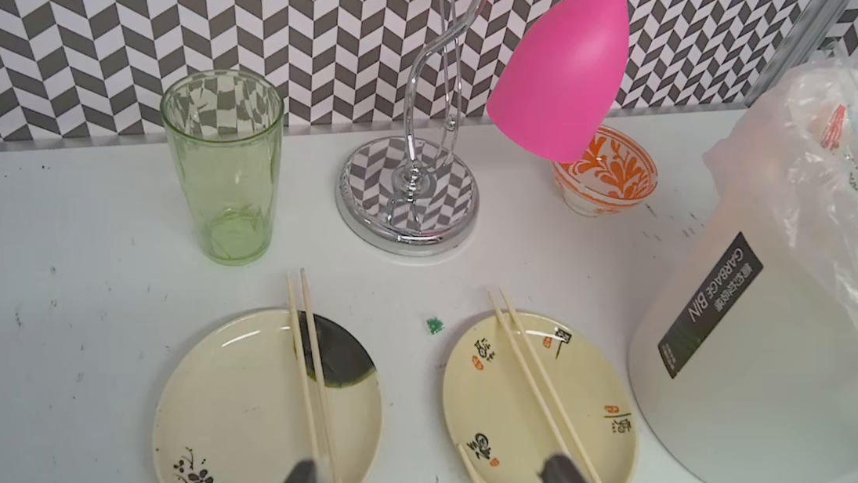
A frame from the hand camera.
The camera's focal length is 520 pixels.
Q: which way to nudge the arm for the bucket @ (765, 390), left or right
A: right
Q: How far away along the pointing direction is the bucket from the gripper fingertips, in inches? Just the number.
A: 6.6
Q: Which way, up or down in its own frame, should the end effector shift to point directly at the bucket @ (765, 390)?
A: down
